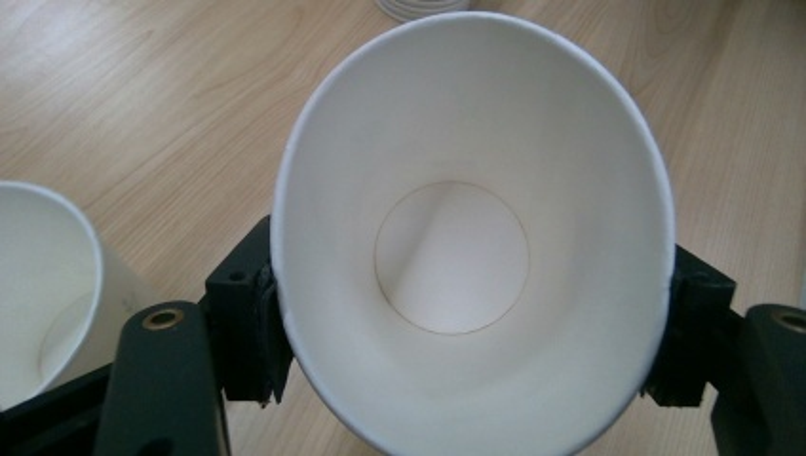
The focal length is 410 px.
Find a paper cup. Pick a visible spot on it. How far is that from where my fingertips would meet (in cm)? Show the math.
Where the fingertips would meet: pixel (439, 235), depth ≈ 11.2 cm
Paper cup: pixel (474, 219), depth ≈ 13.1 cm
Ahead = object depth - fingertip depth = 13.1 - 11.2 = 1.9 cm
Right of the fingertips ≈ 1.3 cm
Down from the fingertips ≈ -0.5 cm
Total distance = sqrt(ahead^2 + right^2 + down^2) = sqrt(1.9^2 + 1.3^2 + (-0.5)^2) = 2.4 cm
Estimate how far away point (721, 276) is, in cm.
7.0
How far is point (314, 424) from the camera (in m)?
0.177
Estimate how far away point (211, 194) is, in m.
0.216
